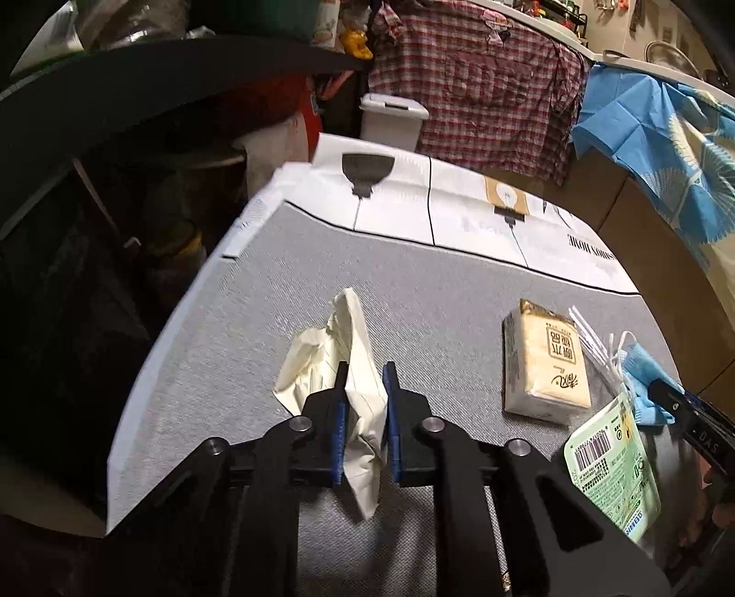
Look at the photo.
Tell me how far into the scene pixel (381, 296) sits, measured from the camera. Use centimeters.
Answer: ~17.7 cm
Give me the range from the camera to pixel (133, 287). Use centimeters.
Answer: ~21.8 cm
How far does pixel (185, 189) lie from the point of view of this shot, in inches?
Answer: ~11.5 in
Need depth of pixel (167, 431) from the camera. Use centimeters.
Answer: ~9.3 cm
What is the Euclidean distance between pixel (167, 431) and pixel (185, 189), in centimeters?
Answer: ~31.8 cm
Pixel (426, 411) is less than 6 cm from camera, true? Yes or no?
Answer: No
